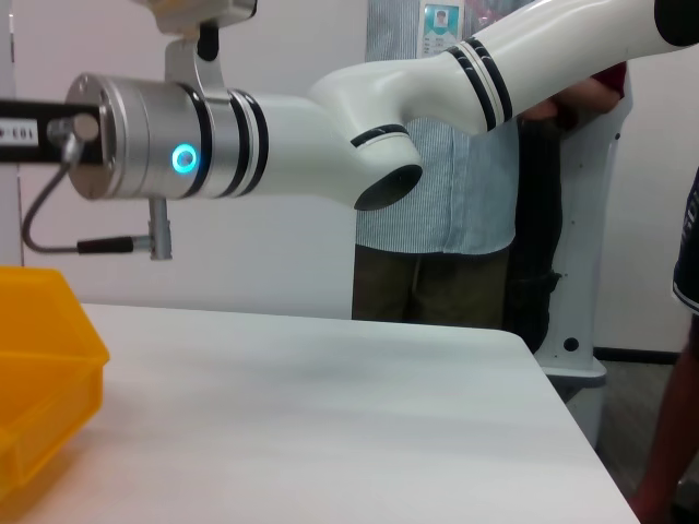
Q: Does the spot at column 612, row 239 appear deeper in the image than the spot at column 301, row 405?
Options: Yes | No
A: Yes
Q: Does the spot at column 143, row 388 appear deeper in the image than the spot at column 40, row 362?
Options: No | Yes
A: Yes
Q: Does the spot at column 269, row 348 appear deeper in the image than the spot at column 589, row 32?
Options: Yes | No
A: Yes
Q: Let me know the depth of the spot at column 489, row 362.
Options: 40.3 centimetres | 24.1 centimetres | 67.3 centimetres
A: 67.3 centimetres
